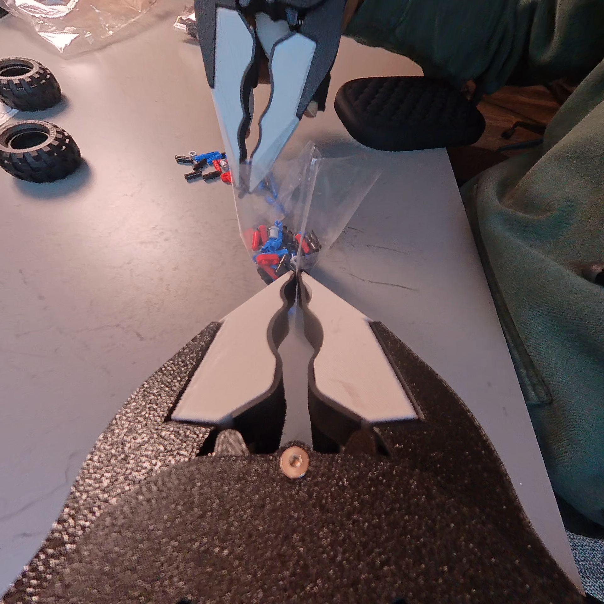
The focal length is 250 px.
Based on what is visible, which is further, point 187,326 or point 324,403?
point 187,326

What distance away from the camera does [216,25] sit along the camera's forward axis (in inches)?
6.34

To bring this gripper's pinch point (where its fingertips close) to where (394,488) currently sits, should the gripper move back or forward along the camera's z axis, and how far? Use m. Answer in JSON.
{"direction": "back", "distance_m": 0.104}

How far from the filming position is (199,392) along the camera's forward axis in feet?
0.231

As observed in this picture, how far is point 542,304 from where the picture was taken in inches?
6.82

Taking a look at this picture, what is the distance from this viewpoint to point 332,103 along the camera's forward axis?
32.3 cm

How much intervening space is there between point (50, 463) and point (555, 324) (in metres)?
0.309

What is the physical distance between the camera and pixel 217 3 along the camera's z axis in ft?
0.513

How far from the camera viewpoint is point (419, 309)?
20.0 centimetres

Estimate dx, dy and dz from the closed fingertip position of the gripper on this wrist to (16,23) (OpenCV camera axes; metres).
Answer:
(-0.369, -0.346, 0.175)

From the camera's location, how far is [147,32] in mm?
356

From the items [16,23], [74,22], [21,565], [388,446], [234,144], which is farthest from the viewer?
[16,23]

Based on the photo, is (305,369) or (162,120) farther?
(162,120)

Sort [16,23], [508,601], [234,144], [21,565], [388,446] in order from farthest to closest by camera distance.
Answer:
1. [16,23]
2. [234,144]
3. [21,565]
4. [388,446]
5. [508,601]

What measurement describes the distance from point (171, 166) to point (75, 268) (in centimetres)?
12.6

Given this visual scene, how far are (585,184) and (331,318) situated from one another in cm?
22.6

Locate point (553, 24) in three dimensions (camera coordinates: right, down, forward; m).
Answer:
(0.264, -0.291, 0.266)

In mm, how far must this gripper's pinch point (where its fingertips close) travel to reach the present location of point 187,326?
87

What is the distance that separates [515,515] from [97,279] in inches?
9.36

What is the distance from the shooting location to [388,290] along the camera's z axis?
0.673 feet

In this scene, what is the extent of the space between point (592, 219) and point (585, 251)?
0.075 feet

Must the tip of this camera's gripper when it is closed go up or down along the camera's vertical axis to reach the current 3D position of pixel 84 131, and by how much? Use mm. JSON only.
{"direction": "up", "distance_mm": 154}

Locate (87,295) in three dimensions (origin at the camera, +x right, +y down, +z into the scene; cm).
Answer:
(-14.9, -0.4, 17.6)

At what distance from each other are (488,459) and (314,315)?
6.6cm

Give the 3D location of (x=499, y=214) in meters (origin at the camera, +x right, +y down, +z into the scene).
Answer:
(0.170, -0.075, 0.218)

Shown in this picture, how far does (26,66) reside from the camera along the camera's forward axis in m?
0.251

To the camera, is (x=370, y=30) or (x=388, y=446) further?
(x=370, y=30)
